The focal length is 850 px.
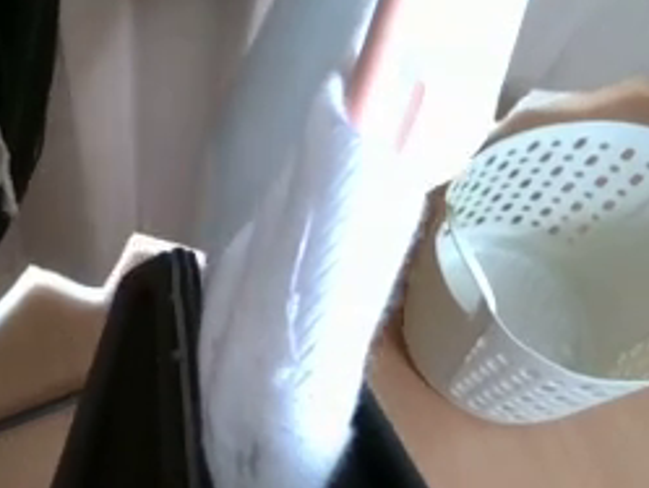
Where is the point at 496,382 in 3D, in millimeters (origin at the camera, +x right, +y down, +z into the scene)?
(230, 193, 1234)

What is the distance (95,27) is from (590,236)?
87.4cm

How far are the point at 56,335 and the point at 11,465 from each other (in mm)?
223

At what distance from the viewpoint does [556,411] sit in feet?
4.237

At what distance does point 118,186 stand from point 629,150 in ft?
2.395

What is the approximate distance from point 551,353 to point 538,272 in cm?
14.4

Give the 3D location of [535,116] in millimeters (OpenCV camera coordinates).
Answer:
(360, -221, 1639)

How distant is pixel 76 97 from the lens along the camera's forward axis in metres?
1.019

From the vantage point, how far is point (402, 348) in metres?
1.418

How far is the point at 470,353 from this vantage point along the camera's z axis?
1.225m

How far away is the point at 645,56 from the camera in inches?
66.25

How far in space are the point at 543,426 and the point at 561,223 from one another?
1.072 feet

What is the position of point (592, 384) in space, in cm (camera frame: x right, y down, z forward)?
(32.8, 18.0, 114.5)

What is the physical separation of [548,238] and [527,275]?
0.067 meters

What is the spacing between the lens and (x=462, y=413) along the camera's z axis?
1379mm

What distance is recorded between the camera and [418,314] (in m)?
1.311

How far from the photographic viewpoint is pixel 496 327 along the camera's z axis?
113.2cm

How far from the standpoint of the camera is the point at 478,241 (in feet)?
4.877
